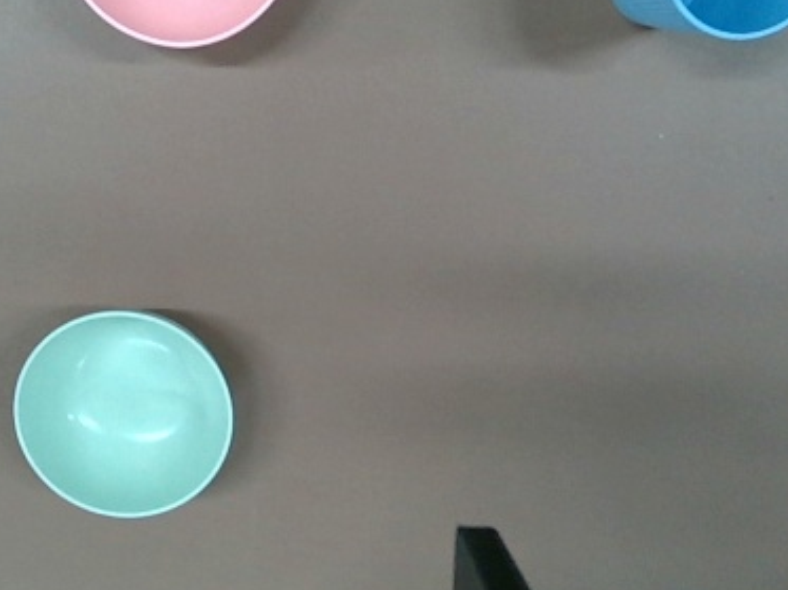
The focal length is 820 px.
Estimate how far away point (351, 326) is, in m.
0.544
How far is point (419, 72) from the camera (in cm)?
51.1
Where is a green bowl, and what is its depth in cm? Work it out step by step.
Position in the image: (123, 407)
Endpoints: (15, 414), (231, 414)
Apparent size = 231 - 15 = 216 px
Real size ≈ 13.6 cm
Distance = focal length * real size / apparent size = 820 * 13.6 / 216 = 51.6 cm
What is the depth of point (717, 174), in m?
0.520
